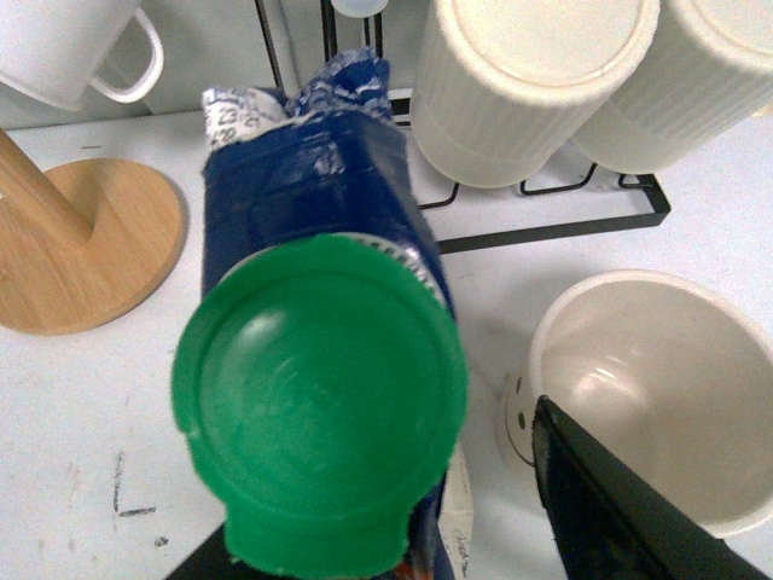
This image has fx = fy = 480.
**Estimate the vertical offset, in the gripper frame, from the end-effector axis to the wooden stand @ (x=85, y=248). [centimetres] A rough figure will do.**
down: 5 cm

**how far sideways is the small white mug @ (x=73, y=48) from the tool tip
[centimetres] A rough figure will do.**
left: 14 cm

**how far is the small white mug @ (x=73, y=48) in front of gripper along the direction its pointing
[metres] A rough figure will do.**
around 0.15 m

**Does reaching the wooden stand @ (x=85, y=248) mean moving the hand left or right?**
left

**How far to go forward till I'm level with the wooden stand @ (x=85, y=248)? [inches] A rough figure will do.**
around 7 in

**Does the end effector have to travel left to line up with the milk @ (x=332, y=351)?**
yes

